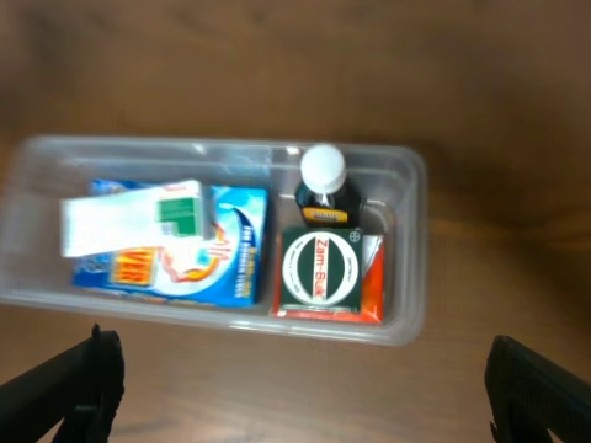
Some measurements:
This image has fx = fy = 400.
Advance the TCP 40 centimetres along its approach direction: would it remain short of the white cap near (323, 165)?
no
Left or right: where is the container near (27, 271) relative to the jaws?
left
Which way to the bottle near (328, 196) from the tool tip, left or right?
right
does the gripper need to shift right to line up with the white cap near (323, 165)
yes
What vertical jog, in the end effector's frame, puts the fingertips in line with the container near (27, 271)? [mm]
down: 101 millimetres
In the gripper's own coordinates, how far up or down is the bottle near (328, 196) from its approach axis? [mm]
down: 36 millimetres
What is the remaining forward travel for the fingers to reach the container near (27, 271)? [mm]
202 millimetres
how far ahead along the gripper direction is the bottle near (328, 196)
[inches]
8.1 inches
